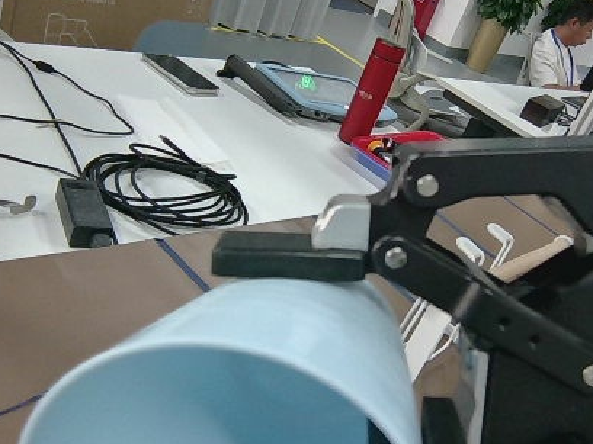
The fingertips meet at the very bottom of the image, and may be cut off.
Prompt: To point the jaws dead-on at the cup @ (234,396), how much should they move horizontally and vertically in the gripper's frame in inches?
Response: left: 2 inches; up: 0 inches

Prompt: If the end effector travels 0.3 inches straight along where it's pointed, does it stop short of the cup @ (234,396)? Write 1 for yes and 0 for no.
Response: 1

